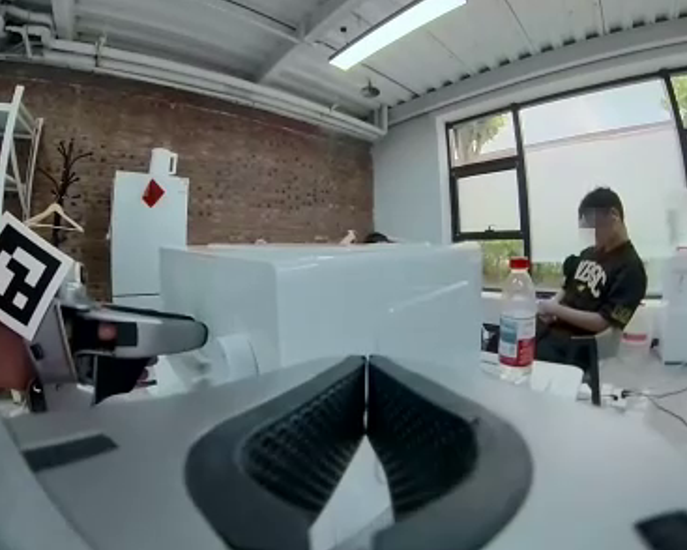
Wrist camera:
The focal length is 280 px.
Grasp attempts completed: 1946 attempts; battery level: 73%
(1) If you stretched a string from the spot at <191, 51> straight to the point at <311, 296>, how long would it be, in centimetres? Just the number.
Solution: 297
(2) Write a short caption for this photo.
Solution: Gripper facing a large white box indoors
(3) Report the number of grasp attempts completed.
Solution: 1946 attempts
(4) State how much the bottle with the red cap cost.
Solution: I can't tell the bottle's price from the photo.
(5) How big is the depth gap between the spot at <135, 249> and the point at <311, 296>, in centimetres? Just the number.
Solution: 147
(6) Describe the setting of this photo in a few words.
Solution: An indoor room with a brick wall and large windows
(7) From where the camera is, is the spot at <307, 313> the more distant one compared to the spot at <594, 311>?
Solution: no
